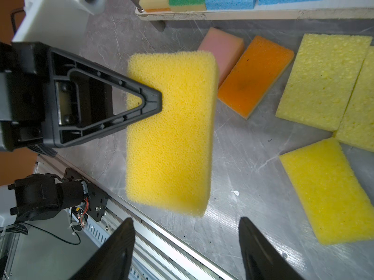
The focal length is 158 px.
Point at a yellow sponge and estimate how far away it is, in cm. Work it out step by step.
Pixel: (171, 132)
Opposite edges: (170, 210), (172, 53)
Size in pixels = sqrt((172 - 170)^2 + (210 - 53)^2) = 157 px
Physical size: about 11.6 cm
Distance from the camera = focal length * physical size / size in pixels = 158 * 11.6 / 157 = 11.7 cm
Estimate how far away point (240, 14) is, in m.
0.239
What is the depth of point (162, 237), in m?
0.326
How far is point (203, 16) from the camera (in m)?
0.272
